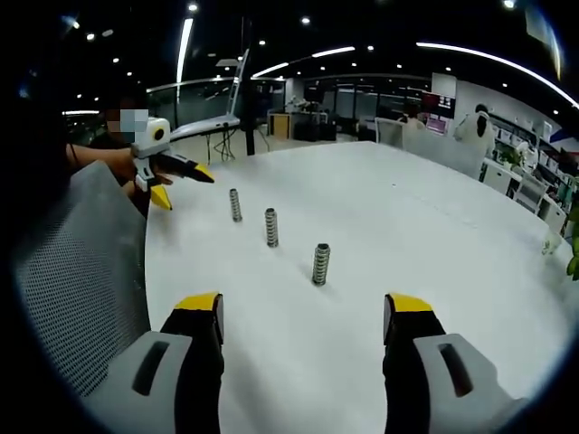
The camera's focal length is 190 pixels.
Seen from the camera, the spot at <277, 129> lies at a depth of 527.1cm.
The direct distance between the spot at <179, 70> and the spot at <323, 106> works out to 453.2cm.
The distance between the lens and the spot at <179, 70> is 353.5cm.
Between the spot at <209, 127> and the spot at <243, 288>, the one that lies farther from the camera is the spot at <209, 127>.
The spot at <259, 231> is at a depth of 31.3cm.
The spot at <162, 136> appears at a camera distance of 27.0cm.
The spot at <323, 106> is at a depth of 503.5cm.
